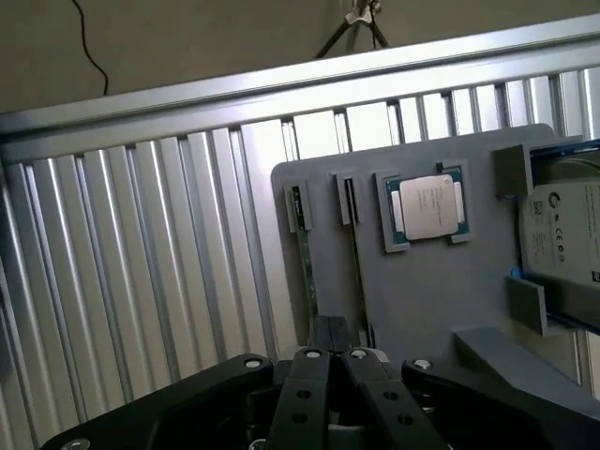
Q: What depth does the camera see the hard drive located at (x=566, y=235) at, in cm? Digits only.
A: 21.8
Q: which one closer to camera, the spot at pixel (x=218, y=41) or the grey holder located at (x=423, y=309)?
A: grey holder located at (x=423, y=309)
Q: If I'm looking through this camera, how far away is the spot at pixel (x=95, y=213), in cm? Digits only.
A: 28.7
